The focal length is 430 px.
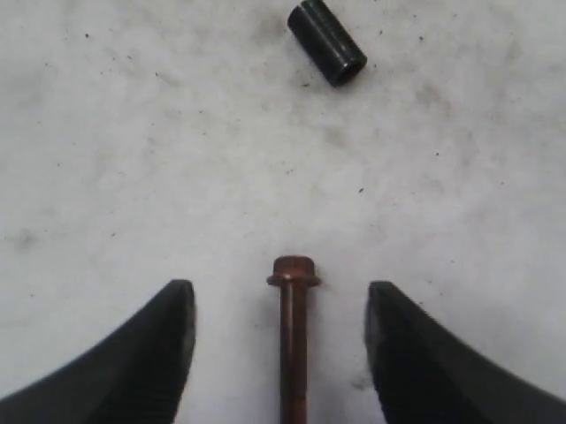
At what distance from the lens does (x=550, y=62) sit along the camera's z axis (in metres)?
0.19

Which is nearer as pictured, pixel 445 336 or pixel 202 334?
pixel 445 336

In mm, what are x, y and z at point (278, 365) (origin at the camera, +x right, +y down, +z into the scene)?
(-2, 67, 167)

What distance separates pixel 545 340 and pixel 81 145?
20.2 cm

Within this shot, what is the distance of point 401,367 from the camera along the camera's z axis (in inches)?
3.67

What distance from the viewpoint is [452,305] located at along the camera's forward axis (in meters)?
0.17

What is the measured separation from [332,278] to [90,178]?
109 millimetres

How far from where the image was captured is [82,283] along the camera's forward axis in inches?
6.86

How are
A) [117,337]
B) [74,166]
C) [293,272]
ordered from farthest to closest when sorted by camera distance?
[74,166], [293,272], [117,337]

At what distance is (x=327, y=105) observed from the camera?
18.7cm

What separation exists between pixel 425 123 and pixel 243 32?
0.09 meters

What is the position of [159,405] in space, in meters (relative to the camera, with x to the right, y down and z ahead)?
(-0.025, 0.044, 0.089)

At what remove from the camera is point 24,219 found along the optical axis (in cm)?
17.9

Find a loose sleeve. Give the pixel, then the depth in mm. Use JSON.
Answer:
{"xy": [326, 42], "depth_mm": 176}

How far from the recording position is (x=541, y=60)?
0.623ft

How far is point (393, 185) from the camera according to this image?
7.09 inches

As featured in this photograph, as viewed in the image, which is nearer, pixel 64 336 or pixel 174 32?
pixel 64 336

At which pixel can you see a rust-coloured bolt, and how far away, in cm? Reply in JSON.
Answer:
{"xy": [293, 352], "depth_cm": 15.7}

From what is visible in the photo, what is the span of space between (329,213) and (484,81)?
89 mm
